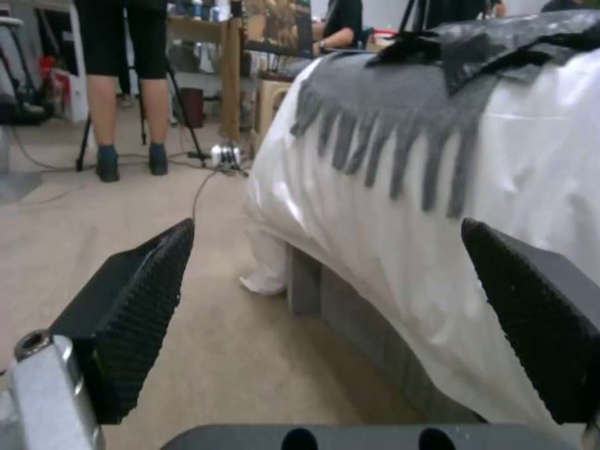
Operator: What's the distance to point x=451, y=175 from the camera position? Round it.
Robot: 37 centimetres.
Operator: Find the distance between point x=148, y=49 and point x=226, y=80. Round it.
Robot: 104 centimetres.
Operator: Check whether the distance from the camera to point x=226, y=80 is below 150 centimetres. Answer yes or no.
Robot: No.
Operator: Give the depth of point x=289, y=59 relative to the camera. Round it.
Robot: 222 centimetres.
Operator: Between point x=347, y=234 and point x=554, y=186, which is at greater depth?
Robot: Point x=347, y=234.
